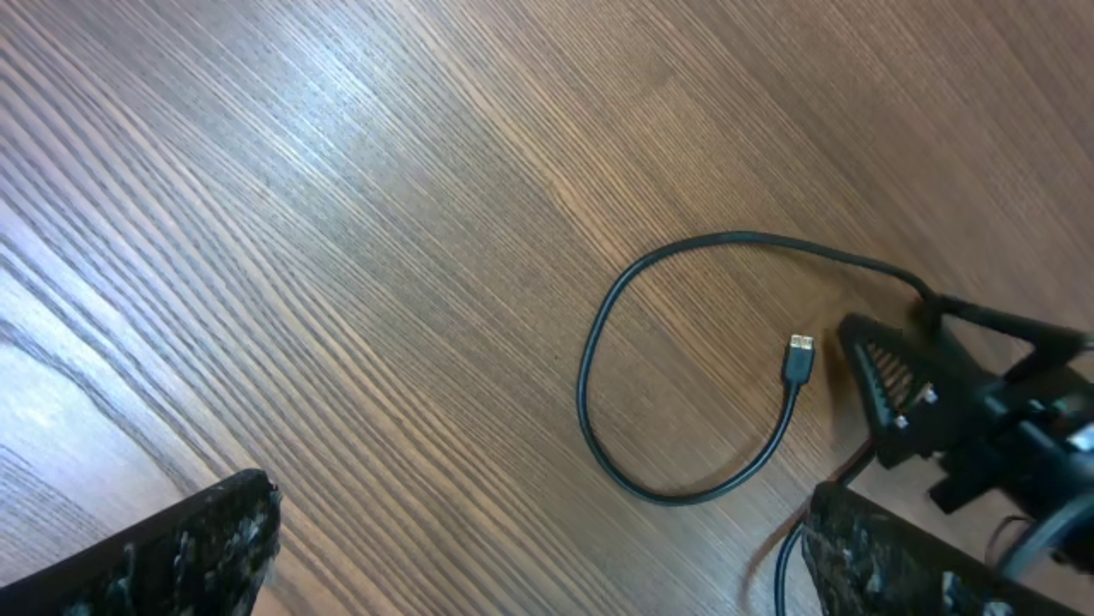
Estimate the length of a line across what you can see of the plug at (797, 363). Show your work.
Actual size ~ 2.8 cm
Opposite edges: (795, 383), (802, 336)
Size in the image = sqrt((802 - 795)**2 + (383 - 336)**2) = 48 px
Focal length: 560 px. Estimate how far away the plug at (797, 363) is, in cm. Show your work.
Distance = focal length * actual size / size in the image = 560 * 2.8 / 48 = 32.7 cm
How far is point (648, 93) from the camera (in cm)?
30.4
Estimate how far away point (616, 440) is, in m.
0.310
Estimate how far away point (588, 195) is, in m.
0.300
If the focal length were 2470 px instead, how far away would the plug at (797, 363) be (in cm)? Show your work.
Distance = focal length * actual size / size in the image = 2470 * 2.8 / 48 = 144.1 cm
